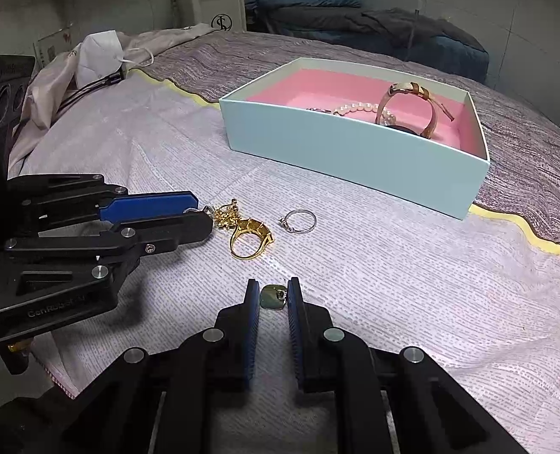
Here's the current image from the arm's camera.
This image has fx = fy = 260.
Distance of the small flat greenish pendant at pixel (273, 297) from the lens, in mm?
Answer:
123 mm
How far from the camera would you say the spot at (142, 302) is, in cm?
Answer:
12.6 cm
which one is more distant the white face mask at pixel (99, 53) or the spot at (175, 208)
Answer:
the white face mask at pixel (99, 53)
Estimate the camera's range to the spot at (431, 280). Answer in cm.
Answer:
12.1 cm
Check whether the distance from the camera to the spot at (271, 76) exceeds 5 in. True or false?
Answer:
true
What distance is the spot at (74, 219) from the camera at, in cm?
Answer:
11.8 cm
